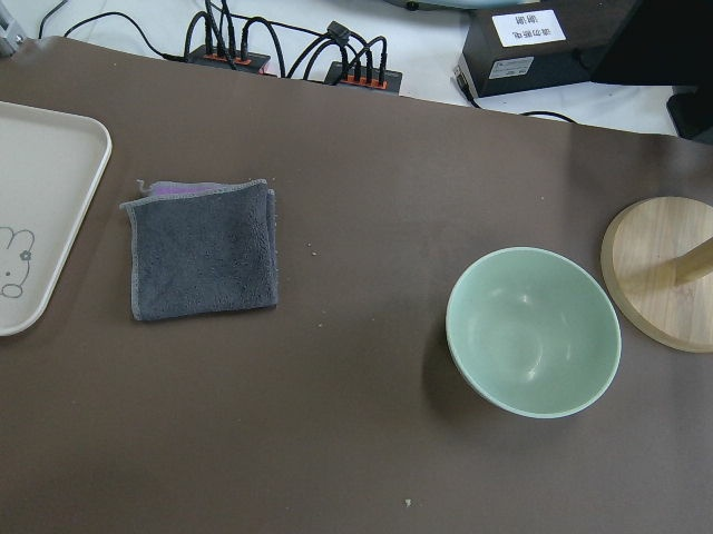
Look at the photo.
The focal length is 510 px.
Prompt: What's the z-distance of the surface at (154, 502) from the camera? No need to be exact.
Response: Looks like 39 centimeters.

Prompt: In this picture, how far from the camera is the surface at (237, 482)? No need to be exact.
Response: Roughly 40 centimeters.

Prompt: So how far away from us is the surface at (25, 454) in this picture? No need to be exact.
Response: I'd estimate 40 centimeters.

